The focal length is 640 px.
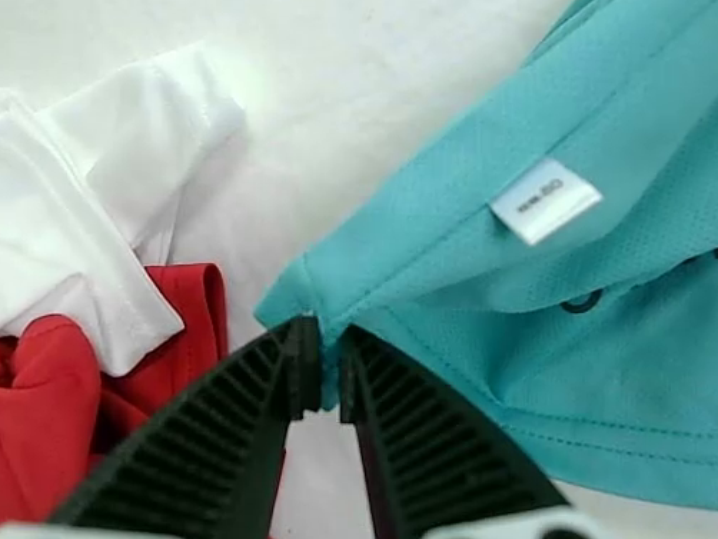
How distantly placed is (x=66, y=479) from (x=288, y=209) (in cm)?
10.3

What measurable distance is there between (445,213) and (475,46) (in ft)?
0.268

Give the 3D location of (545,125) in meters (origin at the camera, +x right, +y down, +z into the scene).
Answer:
(0.037, -0.029, 0.129)

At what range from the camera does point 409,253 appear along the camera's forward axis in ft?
0.434

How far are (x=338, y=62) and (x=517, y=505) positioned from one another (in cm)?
15.8

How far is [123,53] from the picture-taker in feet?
0.782

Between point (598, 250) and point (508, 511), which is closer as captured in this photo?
point (508, 511)

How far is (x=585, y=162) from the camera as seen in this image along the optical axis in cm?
13.2

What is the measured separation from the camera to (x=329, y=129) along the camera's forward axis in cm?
20.9

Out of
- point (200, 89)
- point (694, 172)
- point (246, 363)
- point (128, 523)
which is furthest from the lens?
point (200, 89)

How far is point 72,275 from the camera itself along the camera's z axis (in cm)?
21.3

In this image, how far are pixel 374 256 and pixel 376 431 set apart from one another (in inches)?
1.74

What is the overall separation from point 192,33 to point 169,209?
0.206ft

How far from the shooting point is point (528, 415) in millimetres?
176

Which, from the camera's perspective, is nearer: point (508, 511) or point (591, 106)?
point (508, 511)

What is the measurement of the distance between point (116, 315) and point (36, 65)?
11.2cm

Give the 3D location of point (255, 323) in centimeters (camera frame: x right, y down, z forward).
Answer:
(-3.6, 1.9, 22.5)

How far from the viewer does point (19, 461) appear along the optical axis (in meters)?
0.175

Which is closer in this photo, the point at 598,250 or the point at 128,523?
the point at 128,523

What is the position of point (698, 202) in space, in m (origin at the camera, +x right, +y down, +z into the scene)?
(0.077, -0.015, 0.147)

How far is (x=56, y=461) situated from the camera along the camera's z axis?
17.8 cm

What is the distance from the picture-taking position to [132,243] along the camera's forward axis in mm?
228

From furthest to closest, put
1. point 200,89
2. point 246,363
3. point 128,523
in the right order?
point 200,89, point 246,363, point 128,523
